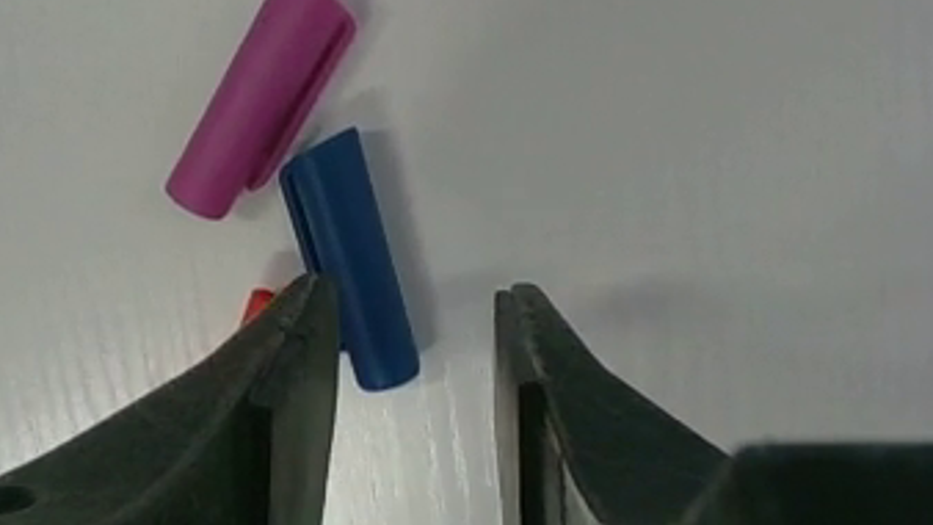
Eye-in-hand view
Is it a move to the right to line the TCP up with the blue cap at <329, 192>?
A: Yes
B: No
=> B
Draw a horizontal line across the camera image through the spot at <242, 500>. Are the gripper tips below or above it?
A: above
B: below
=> A
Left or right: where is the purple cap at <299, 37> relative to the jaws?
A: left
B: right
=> A
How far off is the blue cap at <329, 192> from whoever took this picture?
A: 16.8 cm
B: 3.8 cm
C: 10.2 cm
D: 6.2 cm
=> A
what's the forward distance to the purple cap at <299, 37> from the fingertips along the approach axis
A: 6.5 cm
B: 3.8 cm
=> B
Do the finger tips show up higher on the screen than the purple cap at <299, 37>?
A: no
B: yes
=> A
